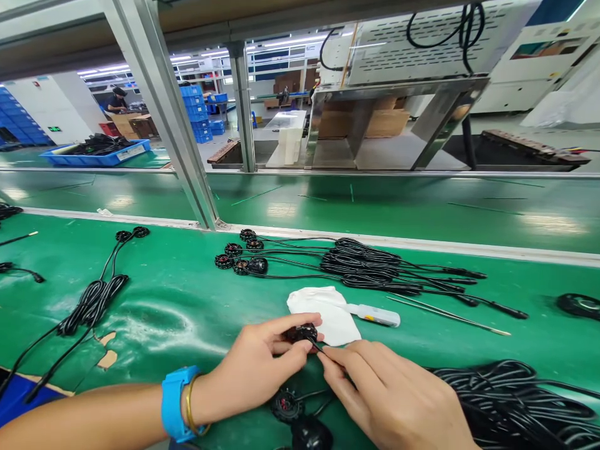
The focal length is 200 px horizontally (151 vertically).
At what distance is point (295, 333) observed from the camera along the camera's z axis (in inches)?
9.66

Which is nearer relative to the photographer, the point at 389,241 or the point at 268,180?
the point at 389,241

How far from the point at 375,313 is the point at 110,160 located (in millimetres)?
1337

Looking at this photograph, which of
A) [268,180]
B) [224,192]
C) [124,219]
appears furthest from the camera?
[268,180]

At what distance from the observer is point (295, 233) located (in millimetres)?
484

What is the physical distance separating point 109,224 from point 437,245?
832 mm

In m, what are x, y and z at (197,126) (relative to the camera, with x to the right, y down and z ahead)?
(-1.806, -2.372, 3.172)

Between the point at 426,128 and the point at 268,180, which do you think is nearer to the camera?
the point at 268,180

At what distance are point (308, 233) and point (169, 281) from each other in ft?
1.098

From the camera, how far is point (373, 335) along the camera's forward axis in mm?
322

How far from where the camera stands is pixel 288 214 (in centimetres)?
79.2

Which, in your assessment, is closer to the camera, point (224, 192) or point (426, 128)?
point (224, 192)

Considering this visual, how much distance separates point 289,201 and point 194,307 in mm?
610

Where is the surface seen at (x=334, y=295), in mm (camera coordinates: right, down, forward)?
(51, 151, 346)

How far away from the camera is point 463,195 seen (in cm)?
83.9

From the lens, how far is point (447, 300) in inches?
15.27

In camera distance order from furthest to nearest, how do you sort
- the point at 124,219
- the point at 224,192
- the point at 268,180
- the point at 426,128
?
the point at 426,128, the point at 268,180, the point at 224,192, the point at 124,219

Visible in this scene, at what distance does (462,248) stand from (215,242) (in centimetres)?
51.0

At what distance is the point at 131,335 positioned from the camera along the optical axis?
0.243 m

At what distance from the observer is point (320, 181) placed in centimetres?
78.4

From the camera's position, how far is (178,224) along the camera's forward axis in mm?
474

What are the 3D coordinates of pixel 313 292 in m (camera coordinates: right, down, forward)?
(0.020, 0.145, 0.340)

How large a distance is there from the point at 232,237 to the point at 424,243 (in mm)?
413
